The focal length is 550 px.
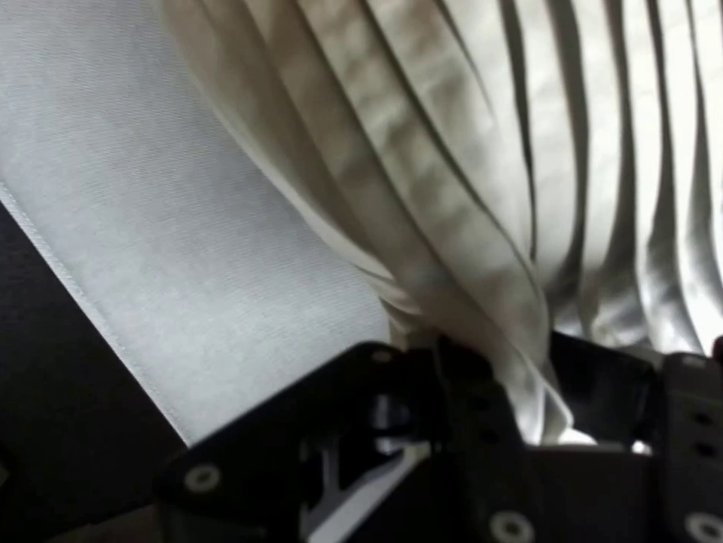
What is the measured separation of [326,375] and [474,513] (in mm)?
48

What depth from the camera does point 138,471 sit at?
1.105 metres

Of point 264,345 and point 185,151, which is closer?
point 185,151

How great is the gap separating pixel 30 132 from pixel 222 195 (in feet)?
0.339

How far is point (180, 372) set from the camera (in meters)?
0.371

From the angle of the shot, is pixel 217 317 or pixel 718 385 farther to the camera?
pixel 217 317

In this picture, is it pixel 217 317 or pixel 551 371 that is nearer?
pixel 551 371

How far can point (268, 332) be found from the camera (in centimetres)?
36.1

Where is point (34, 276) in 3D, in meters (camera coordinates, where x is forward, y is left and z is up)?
(0.881, 0.522, -0.008)

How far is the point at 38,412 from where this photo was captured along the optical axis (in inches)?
39.92

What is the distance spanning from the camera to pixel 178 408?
385 mm

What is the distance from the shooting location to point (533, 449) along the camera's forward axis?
0.097 metres

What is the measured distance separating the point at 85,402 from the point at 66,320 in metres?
0.180

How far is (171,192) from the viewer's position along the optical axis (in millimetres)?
317

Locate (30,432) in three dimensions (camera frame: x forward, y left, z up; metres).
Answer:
(1.037, 0.622, -0.302)

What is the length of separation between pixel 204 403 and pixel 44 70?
0.225 m

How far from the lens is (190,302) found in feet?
1.145

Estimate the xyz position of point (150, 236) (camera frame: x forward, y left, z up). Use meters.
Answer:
(0.328, 0.126, 0.021)

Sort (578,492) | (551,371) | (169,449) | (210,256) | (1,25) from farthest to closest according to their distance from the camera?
(169,449)
(210,256)
(1,25)
(551,371)
(578,492)

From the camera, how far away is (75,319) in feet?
3.034

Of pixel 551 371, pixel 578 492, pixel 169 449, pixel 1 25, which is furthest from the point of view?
pixel 169 449

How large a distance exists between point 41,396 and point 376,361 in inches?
42.24
